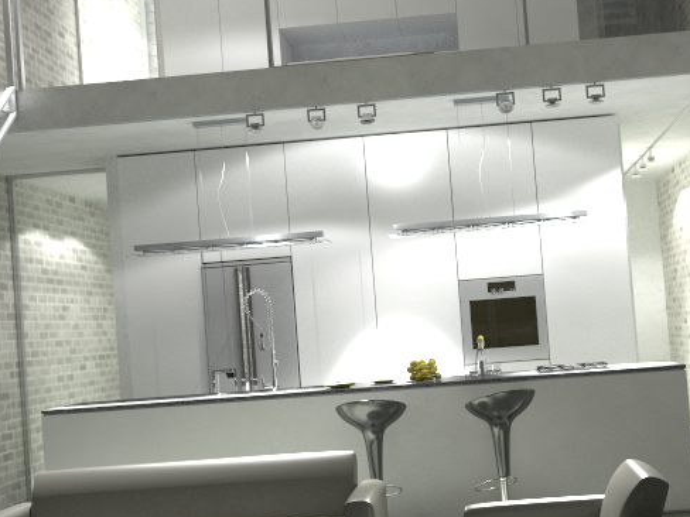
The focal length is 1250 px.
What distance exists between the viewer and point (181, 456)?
8595mm

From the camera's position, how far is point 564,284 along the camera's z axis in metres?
10.2

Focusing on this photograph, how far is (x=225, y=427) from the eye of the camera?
857 cm

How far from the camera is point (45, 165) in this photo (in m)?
11.0

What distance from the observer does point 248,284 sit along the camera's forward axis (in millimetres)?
10467

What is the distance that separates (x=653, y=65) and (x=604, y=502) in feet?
14.1

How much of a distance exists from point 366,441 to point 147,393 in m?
3.14

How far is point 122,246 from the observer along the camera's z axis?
10.7 metres

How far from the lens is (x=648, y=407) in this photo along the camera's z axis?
27.1ft

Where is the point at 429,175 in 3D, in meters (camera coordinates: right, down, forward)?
(0.70, -0.69, 10.41)

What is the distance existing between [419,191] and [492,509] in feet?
16.8

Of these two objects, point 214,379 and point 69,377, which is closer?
point 214,379

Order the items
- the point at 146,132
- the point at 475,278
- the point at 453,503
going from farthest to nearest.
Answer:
the point at 475,278, the point at 146,132, the point at 453,503

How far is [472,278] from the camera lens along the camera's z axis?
10.3m

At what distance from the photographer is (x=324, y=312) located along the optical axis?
10.4 m

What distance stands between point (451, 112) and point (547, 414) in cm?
263

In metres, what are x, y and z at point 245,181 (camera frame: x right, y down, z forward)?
(-0.83, -0.64, 10.58)

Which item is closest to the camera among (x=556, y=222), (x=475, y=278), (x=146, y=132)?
(x=556, y=222)

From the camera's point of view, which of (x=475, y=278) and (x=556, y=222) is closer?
(x=556, y=222)

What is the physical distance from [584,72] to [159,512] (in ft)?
14.1

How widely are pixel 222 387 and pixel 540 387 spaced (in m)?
3.25

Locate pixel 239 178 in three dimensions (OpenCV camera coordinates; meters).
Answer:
(-0.88, -0.67, 10.58)

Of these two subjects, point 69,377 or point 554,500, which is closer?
point 554,500
